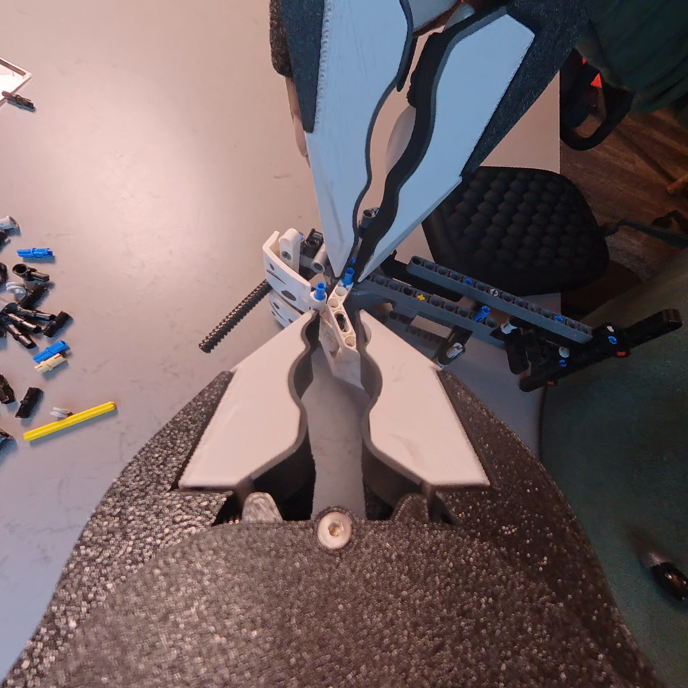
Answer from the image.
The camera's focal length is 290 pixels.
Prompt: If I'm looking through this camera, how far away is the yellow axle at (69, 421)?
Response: 153 mm.

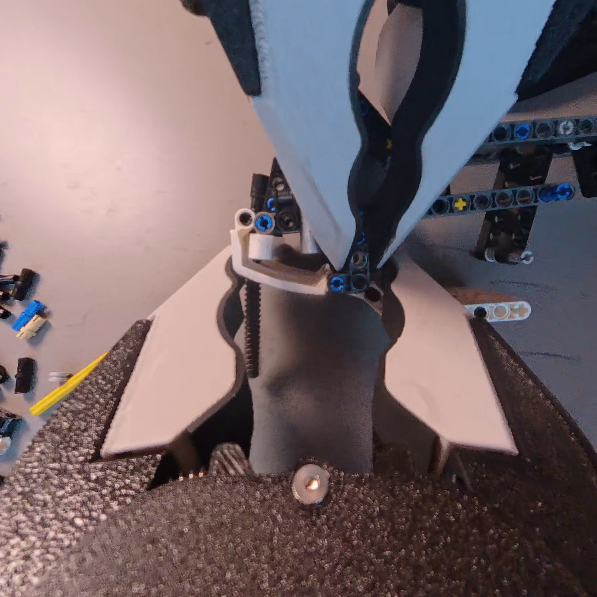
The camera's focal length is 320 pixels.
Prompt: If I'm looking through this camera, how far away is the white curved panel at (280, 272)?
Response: 113 mm.

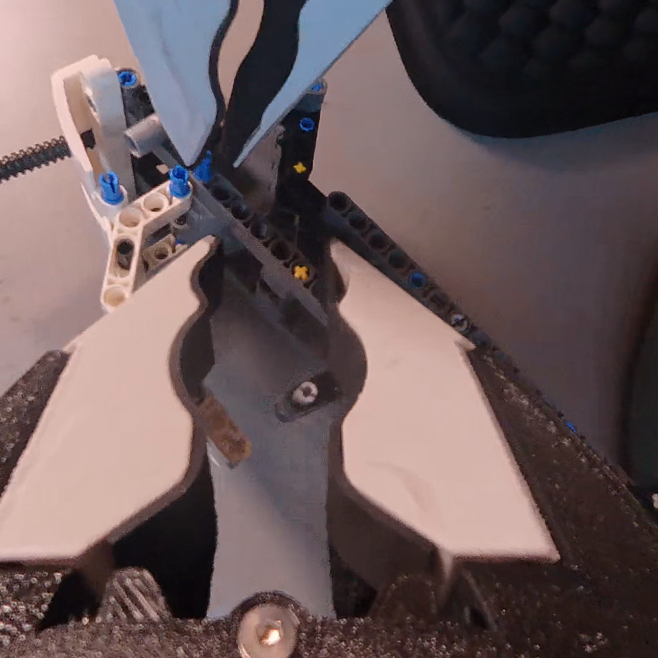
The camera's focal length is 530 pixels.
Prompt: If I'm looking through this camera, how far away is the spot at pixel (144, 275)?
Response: 140 mm.

